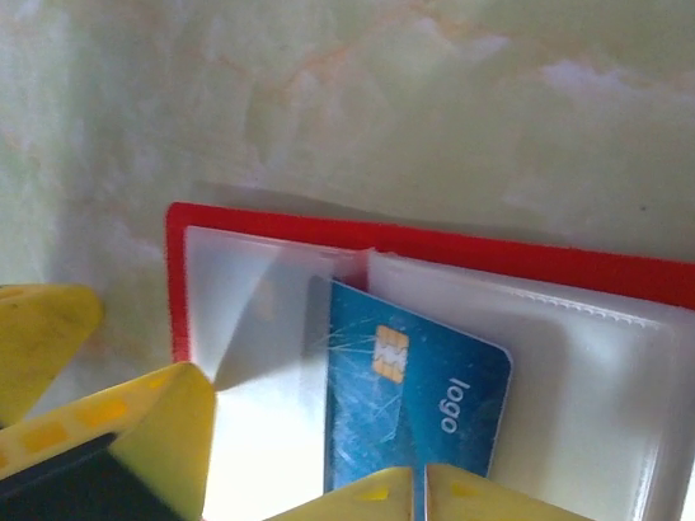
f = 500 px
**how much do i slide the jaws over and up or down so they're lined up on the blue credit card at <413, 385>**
Left by 0.0 in, up by 0.4 in.

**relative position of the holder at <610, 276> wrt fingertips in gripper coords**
Right by 1.3 in, up by 1.6 in, forward by 0.4 in.

